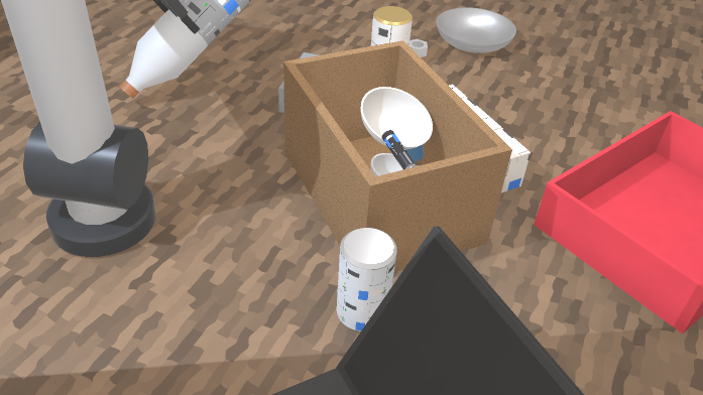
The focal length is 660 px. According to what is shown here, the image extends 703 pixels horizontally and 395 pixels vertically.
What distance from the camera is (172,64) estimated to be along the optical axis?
1109mm

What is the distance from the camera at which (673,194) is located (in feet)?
3.442

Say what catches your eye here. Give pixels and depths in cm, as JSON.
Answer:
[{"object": "bin", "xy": [673, 214], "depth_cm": 101.5}, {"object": "battery", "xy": [398, 150], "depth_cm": 88.0}, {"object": "can", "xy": [364, 274], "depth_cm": 75.1}, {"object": "bowl", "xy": [395, 116], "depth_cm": 98.9}]

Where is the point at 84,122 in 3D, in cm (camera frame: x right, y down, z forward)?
(-31.8, -9.0, 78.5)

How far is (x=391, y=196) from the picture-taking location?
31.48 inches

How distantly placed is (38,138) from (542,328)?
677mm

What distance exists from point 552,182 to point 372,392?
0.405 meters

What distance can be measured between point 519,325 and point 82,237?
0.578 meters

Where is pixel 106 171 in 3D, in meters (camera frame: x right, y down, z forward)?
(-0.302, -0.032, 0.815)

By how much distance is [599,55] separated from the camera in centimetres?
138.3

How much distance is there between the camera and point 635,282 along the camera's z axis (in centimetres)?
87.5

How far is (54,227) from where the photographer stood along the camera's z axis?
0.883 meters

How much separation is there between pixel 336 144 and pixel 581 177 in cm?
38.9

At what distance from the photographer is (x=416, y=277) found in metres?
0.697

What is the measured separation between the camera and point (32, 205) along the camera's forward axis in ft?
3.157
